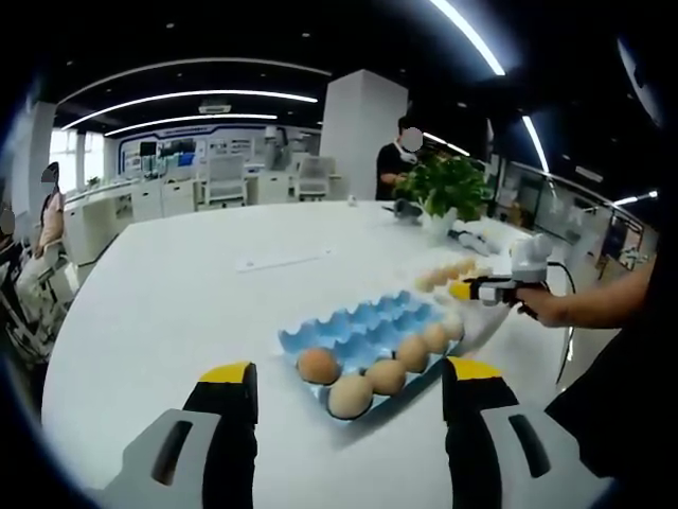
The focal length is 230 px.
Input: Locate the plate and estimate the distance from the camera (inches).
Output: I can't tell, because I don't see any plate.
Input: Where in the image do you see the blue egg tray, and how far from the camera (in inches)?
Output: (366, 331), 10.7 inches
